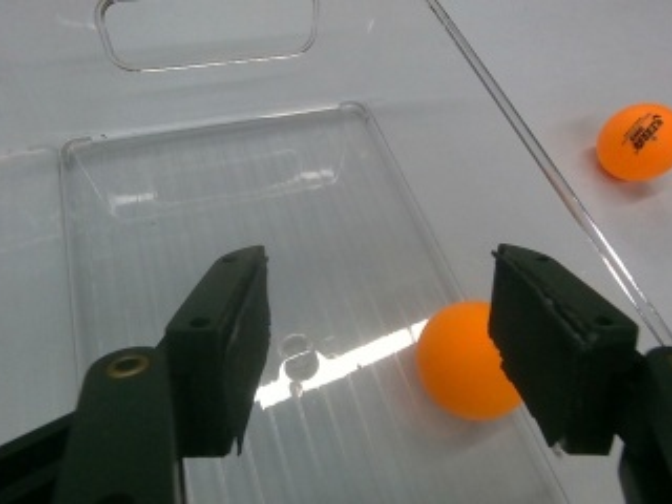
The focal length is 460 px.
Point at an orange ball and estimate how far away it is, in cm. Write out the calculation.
Position in the image: (467, 385)
Edge pixels: (444, 309), (481, 419)
Size in pixels = √((481 - 444)² + (419 - 309)²) = 116 px
Physical size ≈ 3.8 cm
Distance = focal length × physical size / size in pixels = 460 × 3.8 / 116 = 15.1 cm
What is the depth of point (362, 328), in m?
0.186
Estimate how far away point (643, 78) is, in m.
0.305
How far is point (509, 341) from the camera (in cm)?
9.2
